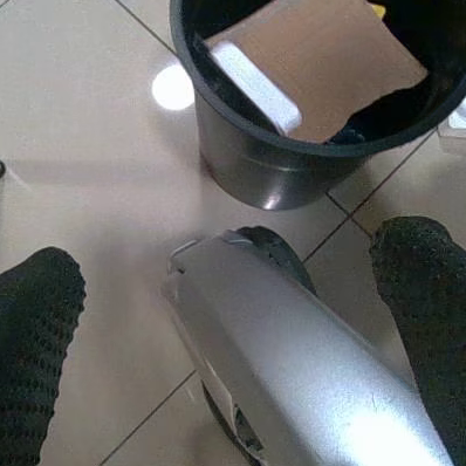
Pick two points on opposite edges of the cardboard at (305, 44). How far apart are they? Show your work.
Real span ~ 14.1 cm
Edges: (270, 3), (360, 109)
Span in pixels = sqrt((360 - 270)**2 + (109 - 3)**2) = 139 px
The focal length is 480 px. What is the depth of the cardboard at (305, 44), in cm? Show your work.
Depth = focal length * real span / span in pixels = 480 * 14.1 / 139 = 48.7 cm
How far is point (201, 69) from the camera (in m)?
0.449
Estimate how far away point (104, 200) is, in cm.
63.2
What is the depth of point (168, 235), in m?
0.622
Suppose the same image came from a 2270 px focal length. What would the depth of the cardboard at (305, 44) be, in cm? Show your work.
Depth = focal length * real span / span in pixels = 2270 * 14.1 / 139 = 230.3 cm
